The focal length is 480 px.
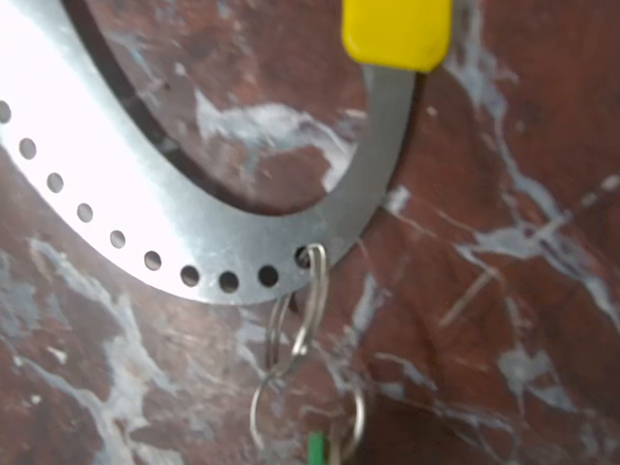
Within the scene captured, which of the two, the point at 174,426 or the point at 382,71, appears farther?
the point at 174,426

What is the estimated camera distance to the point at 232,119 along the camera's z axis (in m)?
0.09

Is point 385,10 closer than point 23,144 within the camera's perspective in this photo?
Yes

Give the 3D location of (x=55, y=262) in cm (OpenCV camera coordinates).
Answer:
(-5.6, 0.6, 10.5)

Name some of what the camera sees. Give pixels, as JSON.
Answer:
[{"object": "split ring", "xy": [315, 285]}]

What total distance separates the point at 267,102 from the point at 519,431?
0.08 metres

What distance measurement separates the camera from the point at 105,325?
4.18 inches

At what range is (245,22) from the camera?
3.41 inches

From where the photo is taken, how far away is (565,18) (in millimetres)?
77

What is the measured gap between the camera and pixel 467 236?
0.09m

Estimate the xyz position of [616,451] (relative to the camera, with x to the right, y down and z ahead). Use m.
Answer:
(0.058, 0.039, 0.090)

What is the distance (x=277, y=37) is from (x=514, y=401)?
3.06 inches

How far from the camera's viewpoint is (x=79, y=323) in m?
0.11

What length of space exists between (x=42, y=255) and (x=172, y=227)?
3.3cm

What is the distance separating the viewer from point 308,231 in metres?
0.09

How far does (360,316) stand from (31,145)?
0.07m

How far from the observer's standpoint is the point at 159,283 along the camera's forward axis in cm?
9.9

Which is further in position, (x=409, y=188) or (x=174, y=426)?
(x=174, y=426)
